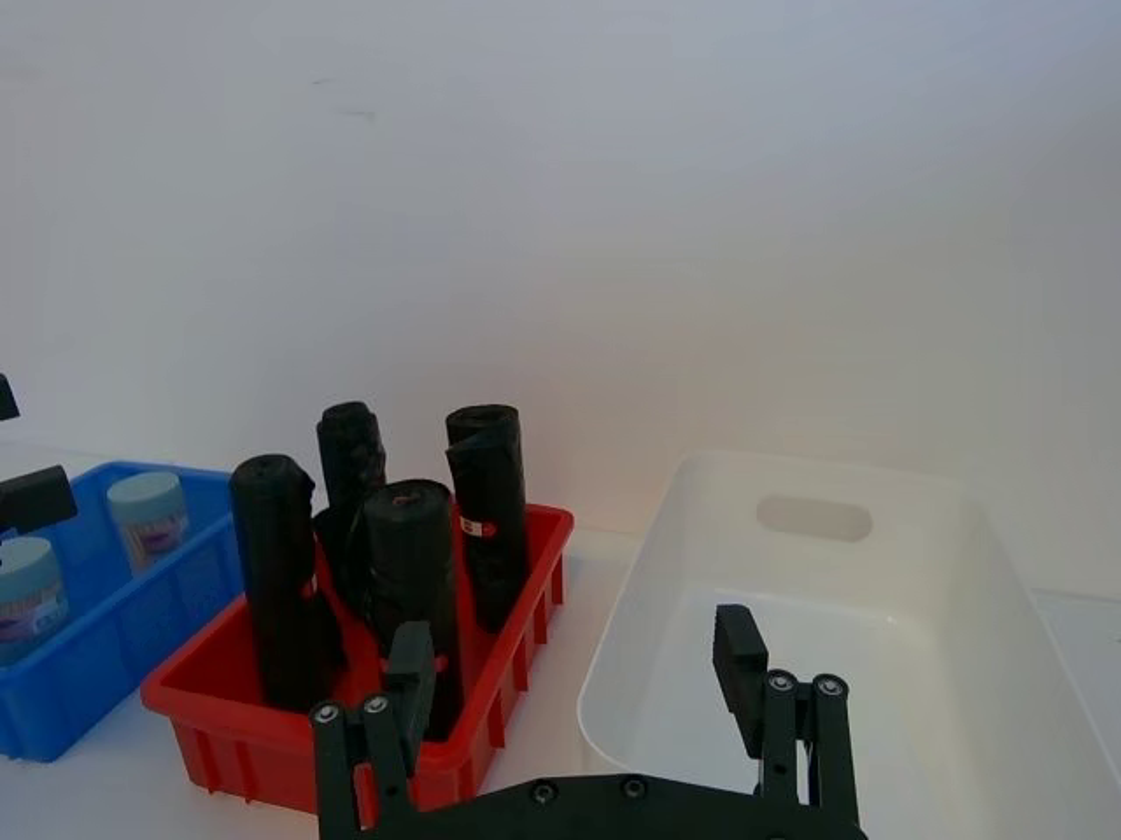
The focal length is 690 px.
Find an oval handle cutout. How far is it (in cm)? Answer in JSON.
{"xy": [808, 517], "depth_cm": 49.0}
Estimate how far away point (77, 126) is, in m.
0.614
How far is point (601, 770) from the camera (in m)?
0.264
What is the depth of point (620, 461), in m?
0.592
